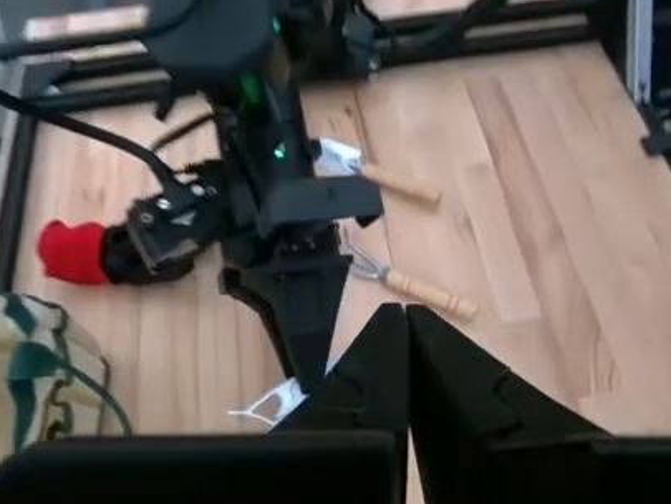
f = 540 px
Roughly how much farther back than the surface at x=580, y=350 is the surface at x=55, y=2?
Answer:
63.9 inches.
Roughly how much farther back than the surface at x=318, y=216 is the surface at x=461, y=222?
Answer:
12.8 inches.
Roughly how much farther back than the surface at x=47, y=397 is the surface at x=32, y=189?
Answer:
9.2 inches.
